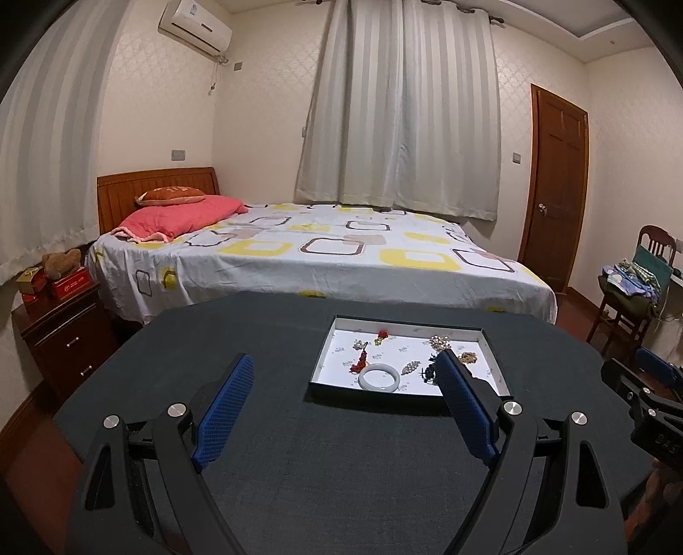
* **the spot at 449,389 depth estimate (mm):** 94
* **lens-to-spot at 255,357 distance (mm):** 456
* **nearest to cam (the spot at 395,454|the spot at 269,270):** spot at 395,454
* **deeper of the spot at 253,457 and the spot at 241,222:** spot at 241,222
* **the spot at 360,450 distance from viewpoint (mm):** 290
